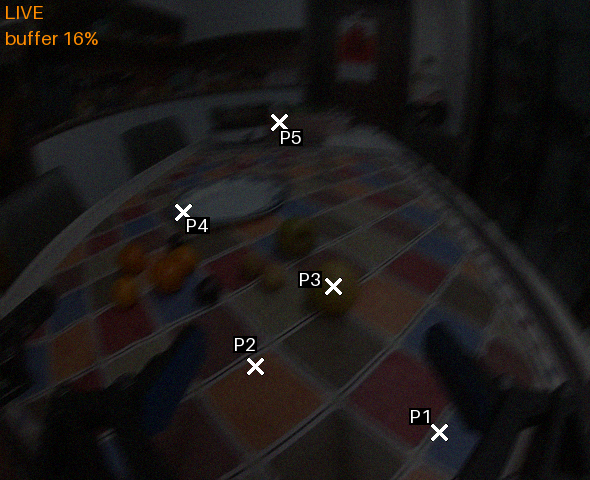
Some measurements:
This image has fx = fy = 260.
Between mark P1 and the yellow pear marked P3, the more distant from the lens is the yellow pear marked P3.
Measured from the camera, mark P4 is 16.4in away.
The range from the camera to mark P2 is 7.6in.
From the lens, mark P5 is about 33.7in away.
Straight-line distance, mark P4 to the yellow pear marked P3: 12.2in.
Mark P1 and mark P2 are 6.0in apart.
